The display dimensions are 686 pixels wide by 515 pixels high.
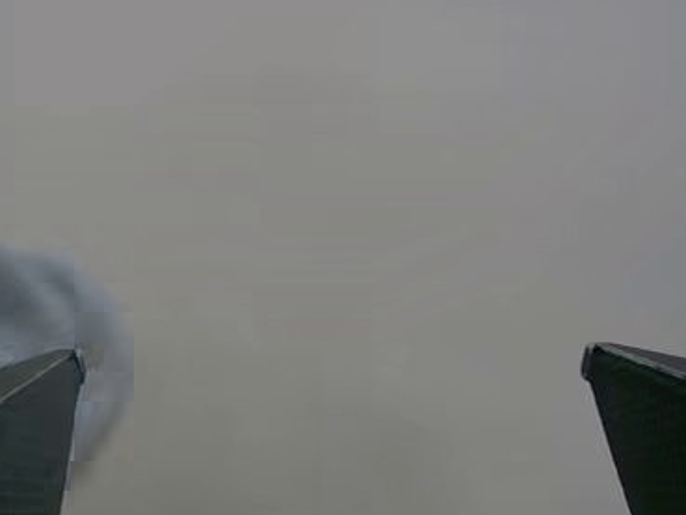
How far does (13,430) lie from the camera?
2.77 inches

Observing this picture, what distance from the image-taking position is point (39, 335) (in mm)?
173

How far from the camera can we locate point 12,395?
0.07 meters

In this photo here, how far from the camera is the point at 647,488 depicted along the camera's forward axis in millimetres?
88

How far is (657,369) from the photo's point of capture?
8.8cm

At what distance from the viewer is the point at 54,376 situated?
8.5 centimetres

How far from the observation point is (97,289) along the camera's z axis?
18.7 cm

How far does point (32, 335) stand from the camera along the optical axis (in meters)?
0.17

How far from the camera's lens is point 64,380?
88 millimetres
